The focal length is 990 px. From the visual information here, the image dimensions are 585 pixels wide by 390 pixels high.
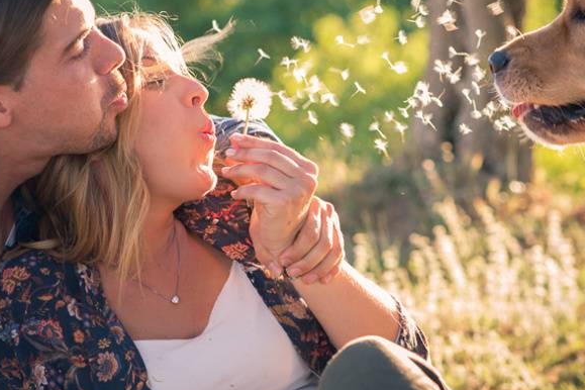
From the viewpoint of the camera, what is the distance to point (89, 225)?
9.35ft

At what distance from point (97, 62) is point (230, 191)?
1.94 ft

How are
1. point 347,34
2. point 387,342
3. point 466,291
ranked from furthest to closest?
point 347,34 > point 466,291 > point 387,342

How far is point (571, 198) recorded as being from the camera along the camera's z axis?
795 cm

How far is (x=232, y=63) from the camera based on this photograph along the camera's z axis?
19.8m

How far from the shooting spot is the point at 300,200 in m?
2.61

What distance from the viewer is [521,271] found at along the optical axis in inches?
245

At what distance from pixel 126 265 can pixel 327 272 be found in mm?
591

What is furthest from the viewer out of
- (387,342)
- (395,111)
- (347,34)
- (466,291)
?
(347,34)

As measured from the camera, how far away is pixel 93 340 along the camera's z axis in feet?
8.93

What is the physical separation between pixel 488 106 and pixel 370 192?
452 cm

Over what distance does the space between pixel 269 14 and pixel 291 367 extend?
18955 mm

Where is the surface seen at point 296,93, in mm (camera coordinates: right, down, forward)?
(13, -333, 3247)

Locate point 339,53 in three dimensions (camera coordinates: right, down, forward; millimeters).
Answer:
(644, -1930, 13496)

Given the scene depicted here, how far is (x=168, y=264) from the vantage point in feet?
10.0

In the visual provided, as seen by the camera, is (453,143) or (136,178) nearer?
(136,178)

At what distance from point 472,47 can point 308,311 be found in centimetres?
517

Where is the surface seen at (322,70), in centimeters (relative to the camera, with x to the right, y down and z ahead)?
(43, -177, 1406)

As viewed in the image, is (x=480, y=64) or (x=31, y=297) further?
(x=480, y=64)

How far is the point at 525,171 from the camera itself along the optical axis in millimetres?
7883

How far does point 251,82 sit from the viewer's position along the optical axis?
2.92 m

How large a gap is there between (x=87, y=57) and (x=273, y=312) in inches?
36.3
